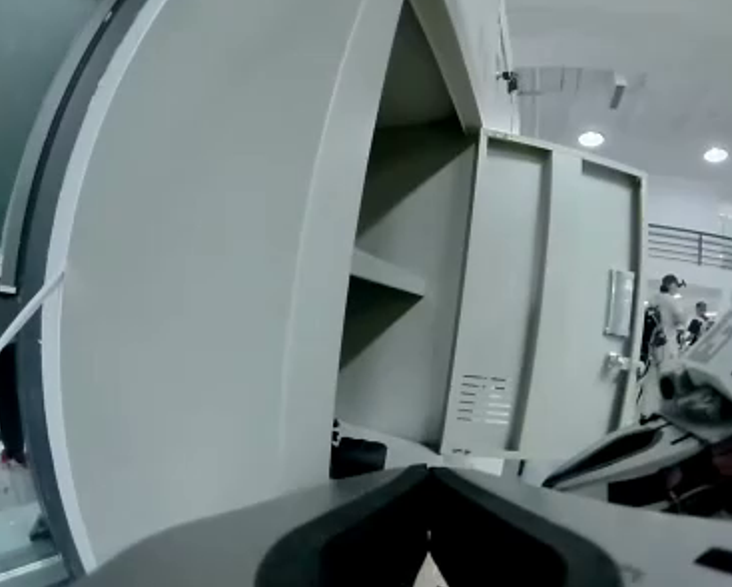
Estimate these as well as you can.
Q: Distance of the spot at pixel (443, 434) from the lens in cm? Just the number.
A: 32.9
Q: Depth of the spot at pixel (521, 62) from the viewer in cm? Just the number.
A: 144.3
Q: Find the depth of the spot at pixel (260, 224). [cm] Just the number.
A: 10.5
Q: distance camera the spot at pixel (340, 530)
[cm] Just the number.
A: 6.0
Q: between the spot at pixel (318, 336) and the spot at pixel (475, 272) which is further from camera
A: spot at pixel (475, 272)
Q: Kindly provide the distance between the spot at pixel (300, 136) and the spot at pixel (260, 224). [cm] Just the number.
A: 3.4
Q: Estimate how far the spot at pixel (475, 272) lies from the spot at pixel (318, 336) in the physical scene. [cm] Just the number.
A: 28.8
